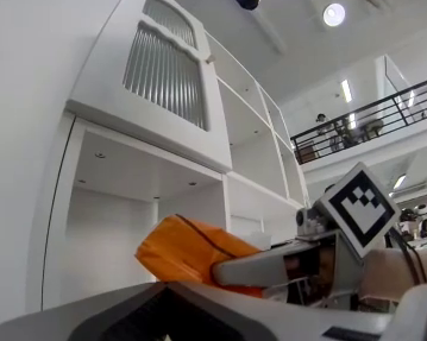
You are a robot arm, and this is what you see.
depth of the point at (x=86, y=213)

It's 12.3 in away.

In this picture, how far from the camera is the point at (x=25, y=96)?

About 9.7 in.

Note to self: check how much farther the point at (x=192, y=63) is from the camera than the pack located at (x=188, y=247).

It's 9.5 in farther away.

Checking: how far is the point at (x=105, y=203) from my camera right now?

It's roughly 14.0 in from the lens.

